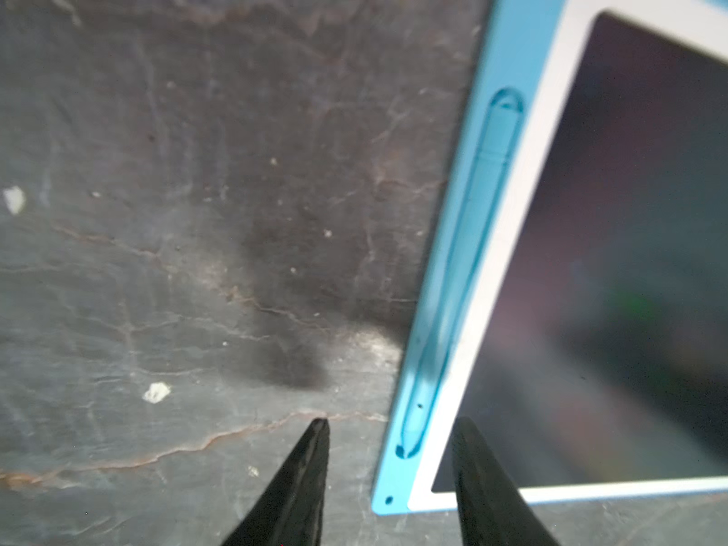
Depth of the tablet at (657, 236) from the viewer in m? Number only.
0.094
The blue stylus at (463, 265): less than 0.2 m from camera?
yes
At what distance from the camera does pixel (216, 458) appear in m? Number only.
0.114
